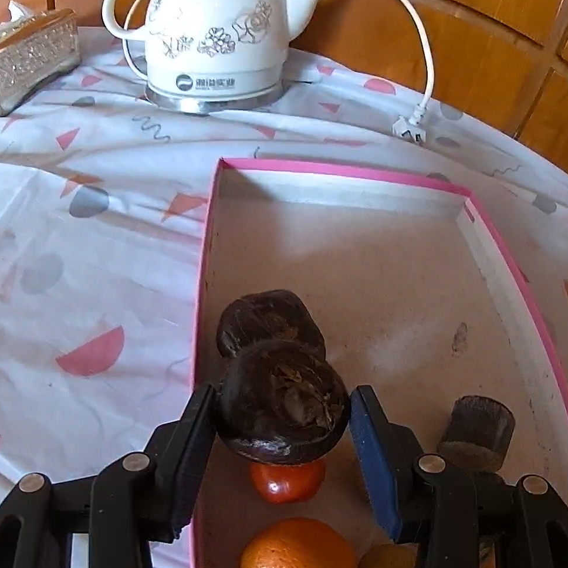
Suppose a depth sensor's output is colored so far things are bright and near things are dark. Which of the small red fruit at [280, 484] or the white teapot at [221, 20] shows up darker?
the small red fruit
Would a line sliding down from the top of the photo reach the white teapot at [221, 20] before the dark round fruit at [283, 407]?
yes
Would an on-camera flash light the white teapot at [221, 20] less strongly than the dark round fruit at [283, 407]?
yes
